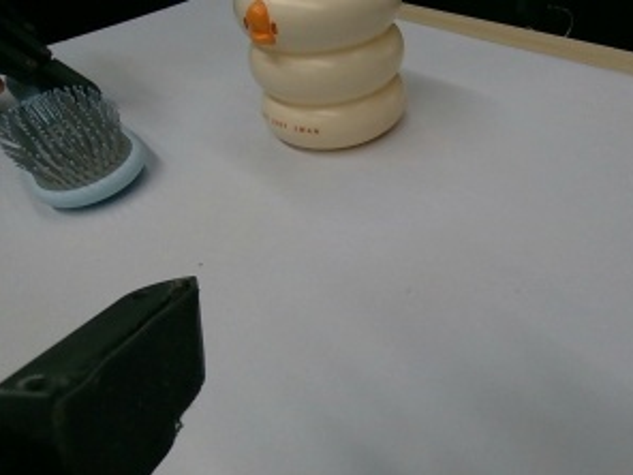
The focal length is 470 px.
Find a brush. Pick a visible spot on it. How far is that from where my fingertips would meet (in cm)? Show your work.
Where the fingertips would meet: at (418, 283), depth: about 11.2 cm
Brush: at (63, 135), depth: about 29.1 cm
Forward = object depth - fingertip depth = 29.1 - 11.2 = 17.9 cm
Right of the fingertips: about -21.0 cm
Down from the fingertips: about -8.3 cm
Total distance = sqrt(forward^2 + right^2 + down^2) = sqrt(17.9^2 + (-21.0)^2 + (-8.3)^2) = 28.8 cm
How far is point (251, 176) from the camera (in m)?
0.30
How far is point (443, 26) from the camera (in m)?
0.52
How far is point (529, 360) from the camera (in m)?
0.19
